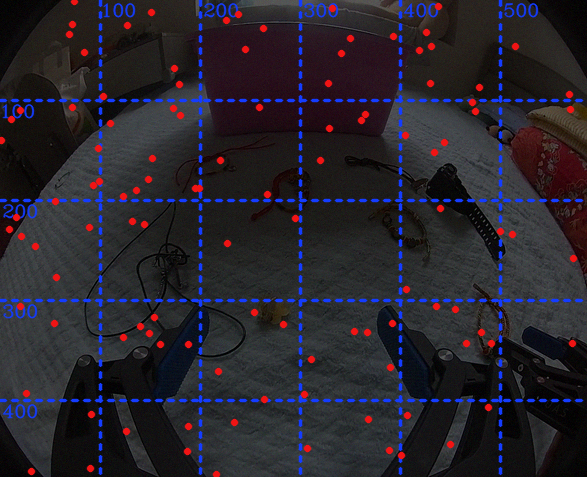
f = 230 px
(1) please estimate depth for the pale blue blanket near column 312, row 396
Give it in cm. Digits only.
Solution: 11.6
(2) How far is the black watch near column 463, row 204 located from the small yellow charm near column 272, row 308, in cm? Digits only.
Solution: 24.5
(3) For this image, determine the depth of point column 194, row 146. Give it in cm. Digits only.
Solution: 30.7
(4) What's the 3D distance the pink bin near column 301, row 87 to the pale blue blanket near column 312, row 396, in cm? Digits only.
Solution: 36.0
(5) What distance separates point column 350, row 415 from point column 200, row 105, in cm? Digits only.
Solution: 63.6
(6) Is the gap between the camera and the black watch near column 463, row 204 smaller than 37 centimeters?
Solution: Yes.
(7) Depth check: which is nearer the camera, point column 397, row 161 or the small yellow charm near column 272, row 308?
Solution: small yellow charm near column 272, row 308
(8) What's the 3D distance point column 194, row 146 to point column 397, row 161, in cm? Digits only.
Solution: 31.2
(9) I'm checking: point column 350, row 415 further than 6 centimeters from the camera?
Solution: Yes.
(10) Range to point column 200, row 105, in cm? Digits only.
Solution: 45.5
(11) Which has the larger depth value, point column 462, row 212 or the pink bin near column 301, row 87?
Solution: pink bin near column 301, row 87
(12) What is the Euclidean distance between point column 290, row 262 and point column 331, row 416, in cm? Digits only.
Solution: 11.9
